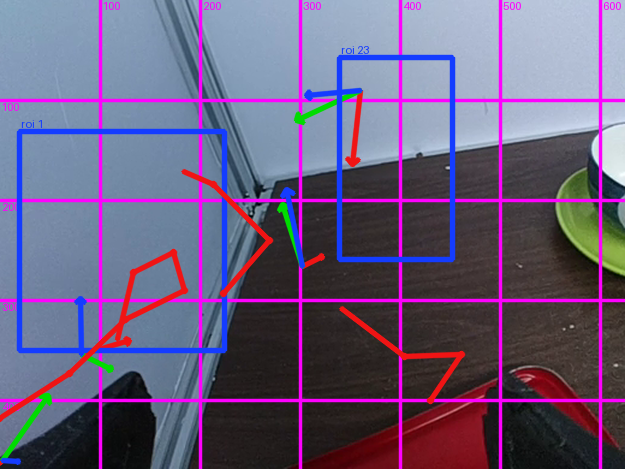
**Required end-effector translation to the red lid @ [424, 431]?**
Looks like 6.3 cm right, 12.2 cm down and 6.4 cm forward.

